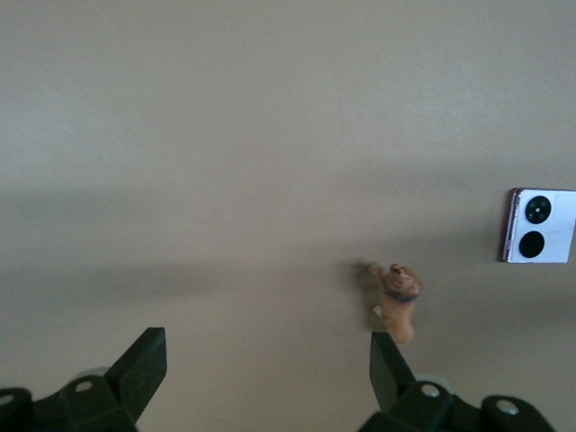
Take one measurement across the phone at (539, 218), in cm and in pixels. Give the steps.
Real span ≈ 8.6 cm
Edges: (537, 263), (541, 189)
Span in pixels = √((541 - 537)² + (263 - 189)²) = 74 px
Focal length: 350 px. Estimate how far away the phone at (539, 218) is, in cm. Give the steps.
Depth = focal length × real span / span in pixels = 350 × 8.6 / 74 = 40.7 cm
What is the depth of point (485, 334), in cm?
42.5
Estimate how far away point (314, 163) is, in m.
0.367
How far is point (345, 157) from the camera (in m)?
0.369
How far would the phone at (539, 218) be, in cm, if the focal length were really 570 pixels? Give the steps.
Depth = focal length × real span / span in pixels = 570 × 8.6 / 74 = 66.2 cm
